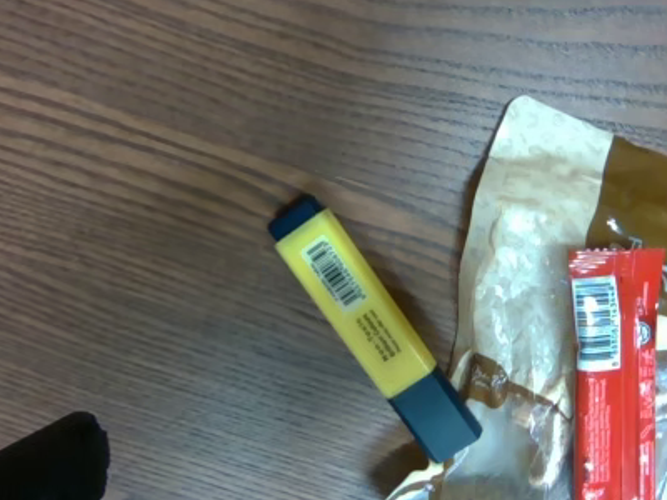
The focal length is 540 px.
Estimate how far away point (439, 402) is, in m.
0.21
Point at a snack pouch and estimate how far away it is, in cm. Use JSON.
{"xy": [579, 190], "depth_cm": 20.4}
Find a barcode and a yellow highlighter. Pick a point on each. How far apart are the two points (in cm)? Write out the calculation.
Barcode: at (597, 310), depth ≈ 18.7 cm
Yellow highlighter: at (315, 245), depth ≈ 20.6 cm
Difference in the image plane ≈ 10.3 cm
Depth difference = 20.6 - 18.7 = 1.9 cm
Total distance = √(difference in the image plane² + depth difference²) = √(10.3² + 1.9²) = 10.5 cm
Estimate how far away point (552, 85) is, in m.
0.21
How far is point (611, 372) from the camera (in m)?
0.19
